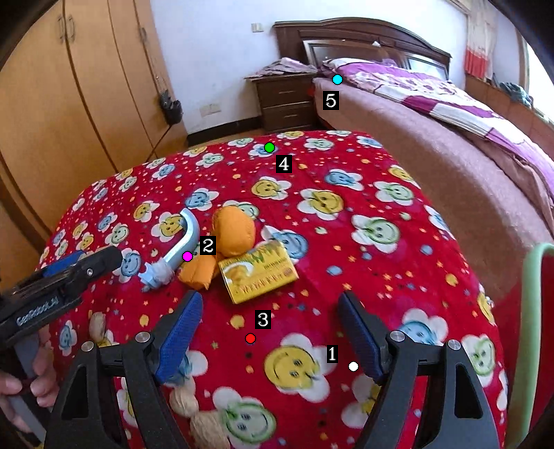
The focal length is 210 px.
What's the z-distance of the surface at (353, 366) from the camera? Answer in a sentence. The surface at (353, 366) sits 92 mm from the camera.
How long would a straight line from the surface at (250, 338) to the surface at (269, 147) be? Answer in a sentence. The Euclidean distance from the surface at (250, 338) to the surface at (269, 147) measures 233 mm.
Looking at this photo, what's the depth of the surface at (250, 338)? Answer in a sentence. Measured from the camera, the surface at (250, 338) is 114 mm away.
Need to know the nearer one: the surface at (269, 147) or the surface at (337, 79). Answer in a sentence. Between the surface at (269, 147) and the surface at (337, 79), the one that comes first in depth is the surface at (269, 147).
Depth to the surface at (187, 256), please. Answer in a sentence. The distance between the lens and the surface at (187, 256) is 158 mm.
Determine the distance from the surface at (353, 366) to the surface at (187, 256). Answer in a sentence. The actual distance between the surface at (353, 366) and the surface at (187, 256) is close to 139 mm.
